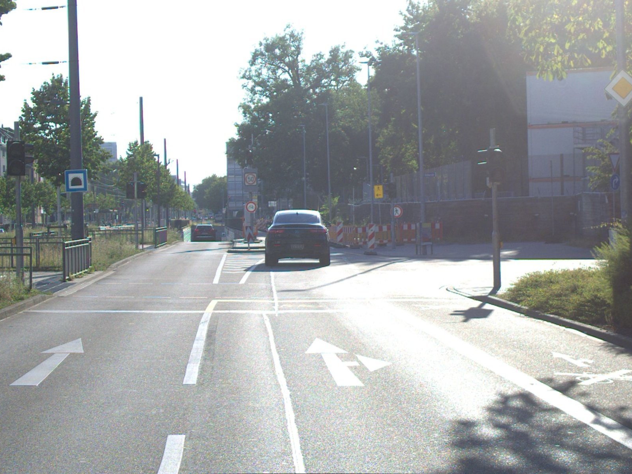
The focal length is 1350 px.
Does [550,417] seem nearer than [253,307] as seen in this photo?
Yes

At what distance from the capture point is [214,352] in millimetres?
15450

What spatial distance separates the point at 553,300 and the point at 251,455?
1301 cm

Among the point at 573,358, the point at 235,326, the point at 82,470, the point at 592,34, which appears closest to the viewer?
the point at 82,470

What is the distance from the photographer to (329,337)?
17492mm

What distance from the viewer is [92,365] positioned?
13903 mm

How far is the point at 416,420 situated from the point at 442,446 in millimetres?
1238

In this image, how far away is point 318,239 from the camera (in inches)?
1601

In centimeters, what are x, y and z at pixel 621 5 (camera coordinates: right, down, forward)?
(494, -372, 2191)

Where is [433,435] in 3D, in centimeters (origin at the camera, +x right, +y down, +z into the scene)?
(83, 140, 962)

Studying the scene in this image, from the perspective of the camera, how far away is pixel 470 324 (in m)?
19.5

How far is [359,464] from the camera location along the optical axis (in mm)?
8534

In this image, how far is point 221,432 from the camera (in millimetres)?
9621

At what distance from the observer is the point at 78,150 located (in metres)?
46.8

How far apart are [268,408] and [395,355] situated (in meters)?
4.52

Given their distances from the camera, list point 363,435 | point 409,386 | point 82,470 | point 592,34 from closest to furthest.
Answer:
1. point 82,470
2. point 363,435
3. point 409,386
4. point 592,34

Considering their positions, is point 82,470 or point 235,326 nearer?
point 82,470

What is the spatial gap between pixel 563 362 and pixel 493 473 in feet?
21.8

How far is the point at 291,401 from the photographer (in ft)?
37.6

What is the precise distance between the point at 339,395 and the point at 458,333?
6.39 meters

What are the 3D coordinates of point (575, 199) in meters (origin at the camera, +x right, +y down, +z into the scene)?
(12.25, -1.76, 63.87)

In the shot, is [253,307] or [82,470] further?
[253,307]

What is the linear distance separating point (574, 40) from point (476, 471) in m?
16.2
